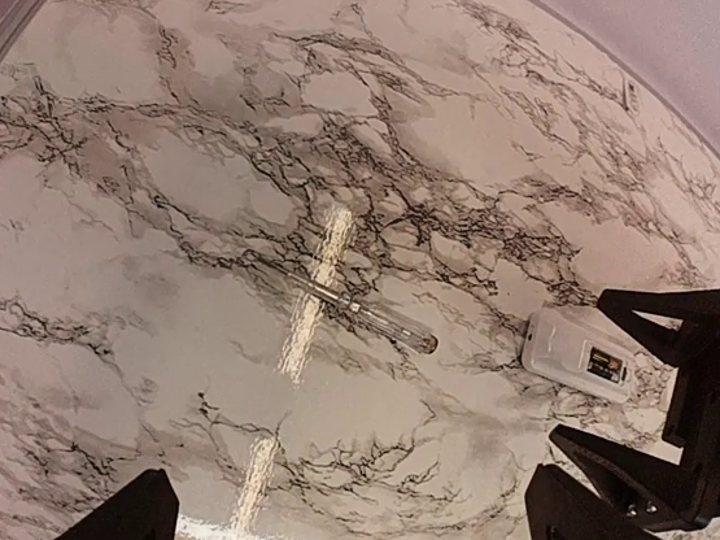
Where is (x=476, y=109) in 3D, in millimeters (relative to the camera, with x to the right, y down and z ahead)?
(101, -137, 352)

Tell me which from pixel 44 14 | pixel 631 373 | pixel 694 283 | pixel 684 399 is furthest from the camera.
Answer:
pixel 694 283

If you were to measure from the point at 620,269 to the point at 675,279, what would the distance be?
4.25 inches

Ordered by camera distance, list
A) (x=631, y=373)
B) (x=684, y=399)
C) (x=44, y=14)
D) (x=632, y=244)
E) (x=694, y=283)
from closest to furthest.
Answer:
(x=684, y=399) → (x=44, y=14) → (x=631, y=373) → (x=632, y=244) → (x=694, y=283)

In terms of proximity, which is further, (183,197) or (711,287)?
(711,287)

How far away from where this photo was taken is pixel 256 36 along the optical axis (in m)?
0.300

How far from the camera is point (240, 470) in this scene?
24.9cm

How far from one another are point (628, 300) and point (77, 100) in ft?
1.242

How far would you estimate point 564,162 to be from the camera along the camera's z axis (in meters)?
0.376

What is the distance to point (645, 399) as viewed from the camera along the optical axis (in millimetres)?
368

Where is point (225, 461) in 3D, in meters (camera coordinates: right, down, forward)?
(-0.084, 0.120, 0.248)

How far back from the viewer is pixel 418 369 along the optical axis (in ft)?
0.974

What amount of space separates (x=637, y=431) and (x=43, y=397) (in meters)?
0.504

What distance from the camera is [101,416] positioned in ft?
0.749

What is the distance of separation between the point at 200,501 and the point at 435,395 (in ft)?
0.572

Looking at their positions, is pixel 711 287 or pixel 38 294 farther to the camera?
pixel 711 287

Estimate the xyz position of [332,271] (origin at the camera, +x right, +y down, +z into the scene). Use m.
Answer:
(-0.018, 0.001, 0.289)

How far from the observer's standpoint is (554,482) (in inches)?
3.23

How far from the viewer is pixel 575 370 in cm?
31.5

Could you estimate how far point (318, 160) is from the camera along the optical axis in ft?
0.981

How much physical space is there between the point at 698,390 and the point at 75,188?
0.406m

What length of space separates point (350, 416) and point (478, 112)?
26.5 cm

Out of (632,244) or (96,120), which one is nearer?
(96,120)
